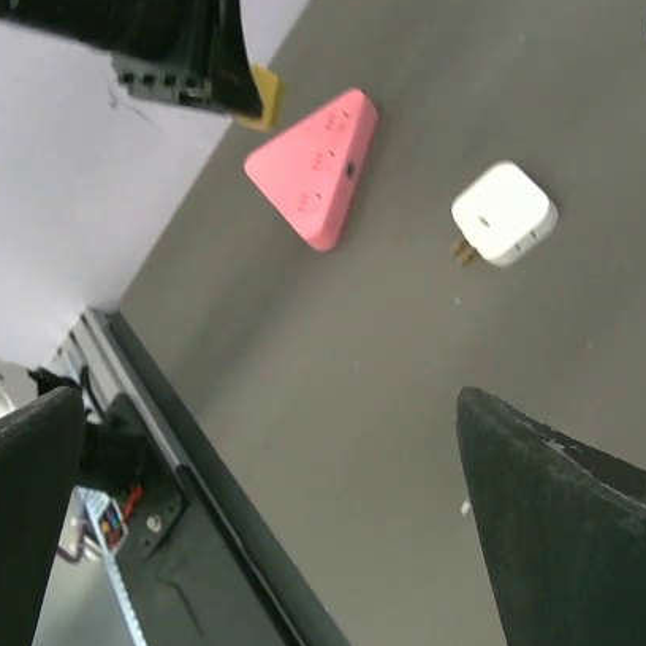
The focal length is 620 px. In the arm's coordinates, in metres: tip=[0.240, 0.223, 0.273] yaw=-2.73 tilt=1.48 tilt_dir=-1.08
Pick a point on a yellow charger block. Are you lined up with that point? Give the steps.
Yellow charger block: pixel (269, 84)
Spot straight below the gripper: (614, 566)
Gap right in the picture ≈ -0.111 m
Gap up in the picture ≈ 0.342 m
Picture right, in the arm's axes = (cos(yaw), sin(yaw)) = (cos(-2.73), sin(-2.73)) = (-0.916, -0.400)
Picture up, in the arm's axes = (-sin(yaw), cos(yaw)) = (0.400, -0.916)
Move = gap right × picture right + gap up × picture up = -0.111 × (-0.916, -0.400) + 0.342 × (0.400, -0.916) = (0.238, -0.269) m
Goal = tip + move = (0.240, 0.223) + (0.238, -0.269) = (0.478, -0.046) m
Distance to move = √(0.238² + (-0.269)²) = 0.359 m
Lined up (within 0.02 m)? 0.359 ≥ 0.02, so no
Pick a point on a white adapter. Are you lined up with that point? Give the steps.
White adapter: pixel (501, 214)
Spot straight below the gripper: (614, 566)
Gap right in the picture ≈ -0.005 m
Gap up in the picture ≈ 0.227 m
Picture right, in the arm's axes = (cos(yaw), sin(yaw)) = (cos(-2.73), sin(-2.73)) = (-0.916, -0.400)
Picture up, in the arm's axes = (-sin(yaw), cos(yaw)) = (0.400, -0.916)
Move = gap right × picture right + gap up × picture up = -0.005 × (-0.916, -0.400) + 0.227 × (0.400, -0.916) = (0.095, -0.206) m
Goal = tip + move = (0.240, 0.223) + (0.095, -0.206) = (0.335, 0.017) m
Distance to move = √(0.095² + (-0.206)²) = 0.227 m
Lined up (within 0.02 m)? 0.227 ≥ 0.02, so no
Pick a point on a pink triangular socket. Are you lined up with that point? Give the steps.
Pink triangular socket: pixel (307, 171)
Spot straight below the gripper: (614, 566)
Gap right in the picture ≈ -0.154 m
Gap up in the picture ≈ 0.355 m
Picture right, in the arm's axes = (cos(yaw), sin(yaw)) = (cos(-2.73), sin(-2.73)) = (-0.916, -0.400)
Picture up, in the arm's axes = (-sin(yaw), cos(yaw)) = (0.400, -0.916)
Move = gap right × picture right + gap up × picture up = -0.154 × (-0.916, -0.400) + 0.355 × (0.400, -0.916) = (0.283, -0.264) m
Goal = tip + move = (0.240, 0.223) + (0.283, -0.264) = (0.523, -0.041) m
Distance to move = √(0.283² + (-0.264)²) = 0.387 m
Lined up (within 0.02 m)? 0.387 ≥ 0.02, so no
